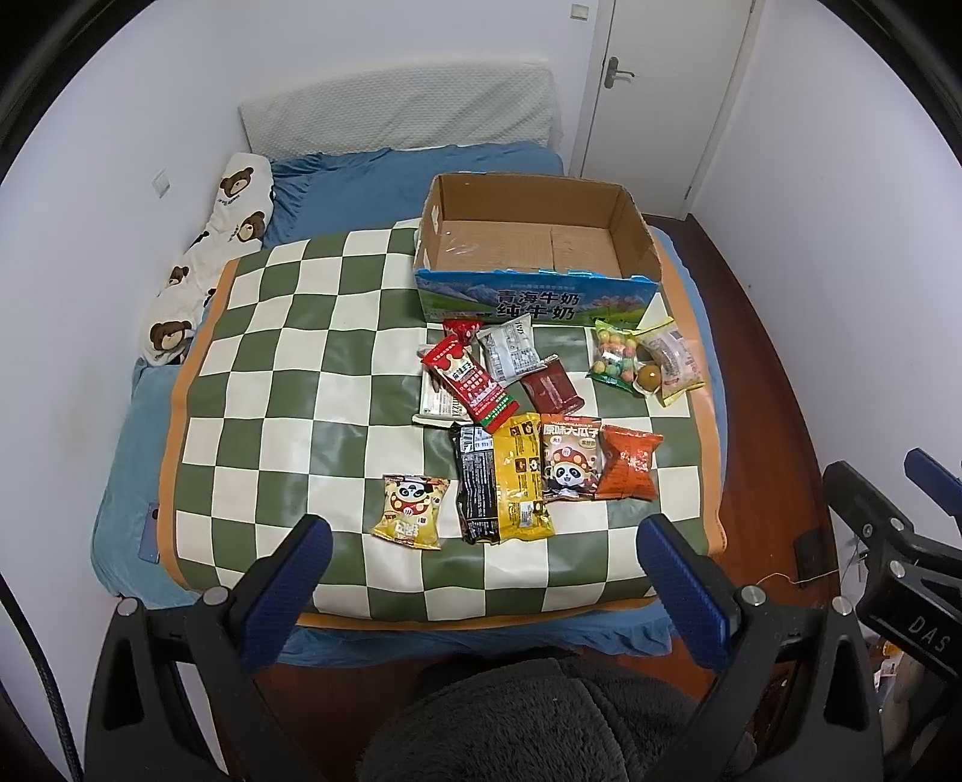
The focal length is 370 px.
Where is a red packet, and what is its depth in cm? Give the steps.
Pixel: (472, 387)
Edge pixels: (435, 345), (504, 421)
Span in the image = √((504 - 435)² + (421 - 345)²) = 103 px
Physical span ≈ 12.1 cm
Distance = focal length · physical span / span in the image = 370 · 12.1 / 103 = 43.5 cm
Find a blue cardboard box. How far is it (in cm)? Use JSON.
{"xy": [566, 251], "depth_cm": 51.0}
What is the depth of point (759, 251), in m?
1.432
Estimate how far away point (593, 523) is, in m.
0.366
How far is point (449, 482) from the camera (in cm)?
38.7
